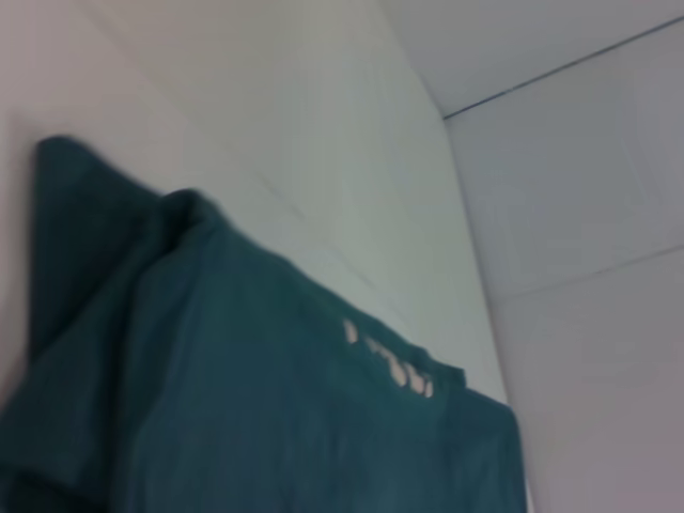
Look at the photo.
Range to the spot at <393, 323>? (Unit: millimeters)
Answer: approximately 570 millimeters
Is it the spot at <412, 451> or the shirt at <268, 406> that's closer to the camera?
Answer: the shirt at <268, 406>
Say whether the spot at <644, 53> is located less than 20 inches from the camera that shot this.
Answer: no
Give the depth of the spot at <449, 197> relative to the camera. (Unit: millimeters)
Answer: approximately 1009 millimeters
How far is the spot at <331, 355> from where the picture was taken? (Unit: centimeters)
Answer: approximately 41.7 centimeters
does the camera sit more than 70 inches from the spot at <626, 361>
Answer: no
